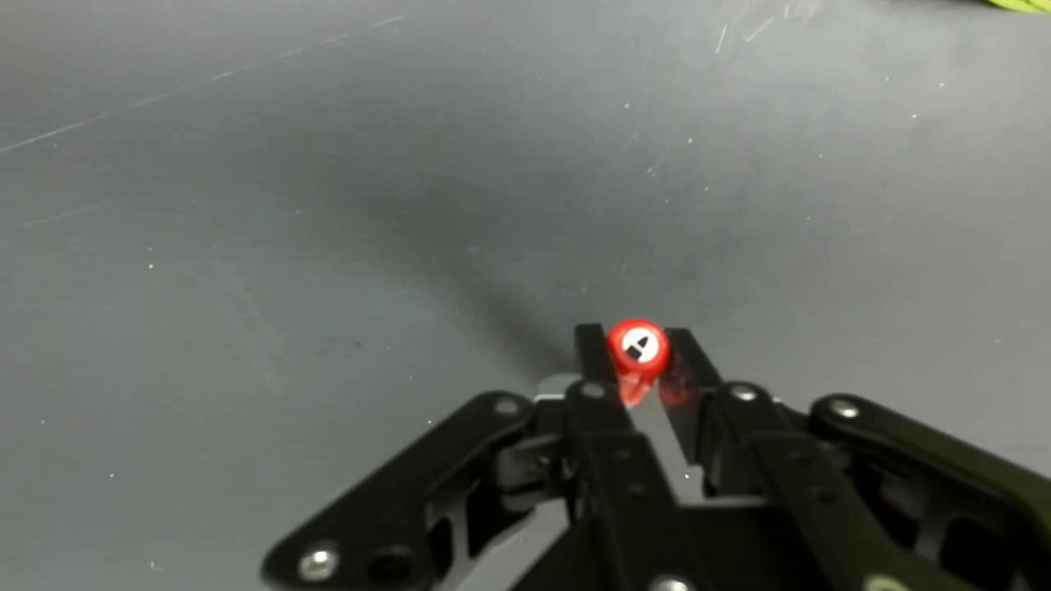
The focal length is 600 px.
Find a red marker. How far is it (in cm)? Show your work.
Position in the image: (640, 347)
Opposite edges: (632, 319), (650, 388)
Apparent span = sqrt((650 - 632)^2 + (388 - 319)^2) = 71 px
Real span: about 1.9 cm
Distance = focal length * real span / apparent span = 600 * 1.9 / 71 = 16.1 cm
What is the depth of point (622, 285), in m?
0.265
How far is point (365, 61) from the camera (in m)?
0.209
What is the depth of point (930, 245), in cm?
27.7
